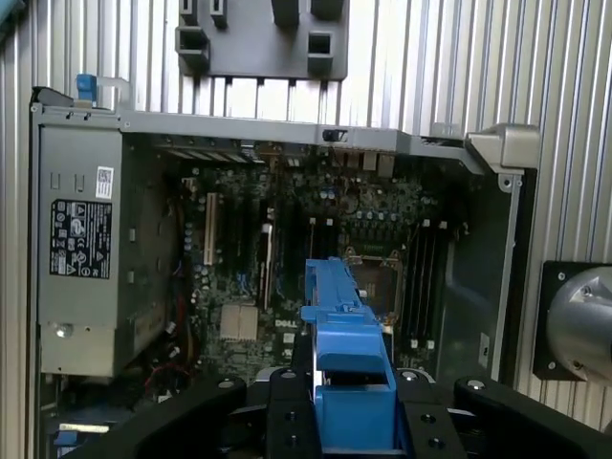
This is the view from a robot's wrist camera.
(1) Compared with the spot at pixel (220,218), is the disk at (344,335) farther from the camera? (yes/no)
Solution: No
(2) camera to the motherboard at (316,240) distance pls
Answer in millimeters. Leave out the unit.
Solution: 463
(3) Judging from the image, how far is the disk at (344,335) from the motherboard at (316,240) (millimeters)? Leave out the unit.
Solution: 347
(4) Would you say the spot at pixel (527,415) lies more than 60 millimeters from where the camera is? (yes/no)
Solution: Yes
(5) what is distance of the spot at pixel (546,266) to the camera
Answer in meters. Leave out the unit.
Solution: 0.497
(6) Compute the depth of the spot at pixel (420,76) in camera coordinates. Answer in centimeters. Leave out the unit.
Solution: 47.1
